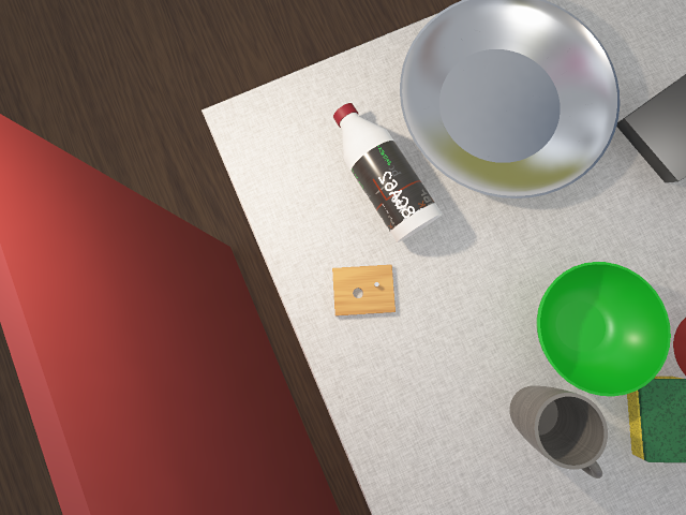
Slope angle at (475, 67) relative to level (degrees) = 0
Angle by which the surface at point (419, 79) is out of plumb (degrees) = 62
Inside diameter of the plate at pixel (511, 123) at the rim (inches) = 10.7
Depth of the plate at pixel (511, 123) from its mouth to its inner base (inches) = 1.3
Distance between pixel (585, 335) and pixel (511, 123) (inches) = 11.3
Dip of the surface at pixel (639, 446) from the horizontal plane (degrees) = 89
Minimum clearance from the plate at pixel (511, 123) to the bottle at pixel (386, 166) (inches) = 0.8
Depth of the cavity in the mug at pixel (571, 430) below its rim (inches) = 3.0
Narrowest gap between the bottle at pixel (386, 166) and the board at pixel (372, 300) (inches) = 1.1
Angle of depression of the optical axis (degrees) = 82
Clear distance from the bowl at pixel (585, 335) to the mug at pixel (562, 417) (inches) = 0.3
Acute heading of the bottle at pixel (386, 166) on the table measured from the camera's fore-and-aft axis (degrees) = 32
